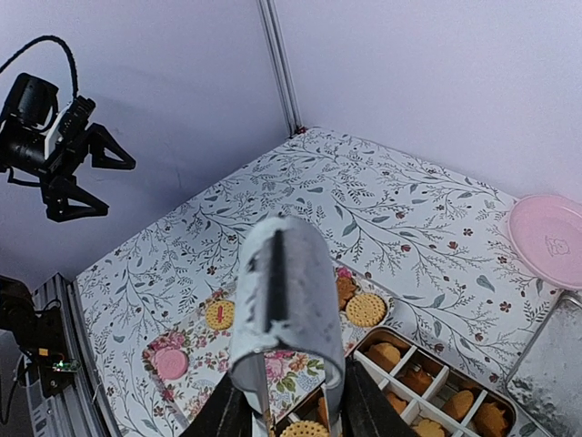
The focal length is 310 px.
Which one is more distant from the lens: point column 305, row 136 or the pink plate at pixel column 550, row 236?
Point column 305, row 136.

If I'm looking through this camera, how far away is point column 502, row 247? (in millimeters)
Around 391 millimeters.

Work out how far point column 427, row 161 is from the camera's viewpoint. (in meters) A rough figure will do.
Around 0.59 meters.

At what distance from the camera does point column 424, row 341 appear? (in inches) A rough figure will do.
Around 13 inches.

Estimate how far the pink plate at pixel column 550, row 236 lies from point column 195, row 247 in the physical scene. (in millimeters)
Around 608 millimeters.

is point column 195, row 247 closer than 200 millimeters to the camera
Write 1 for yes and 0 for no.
0

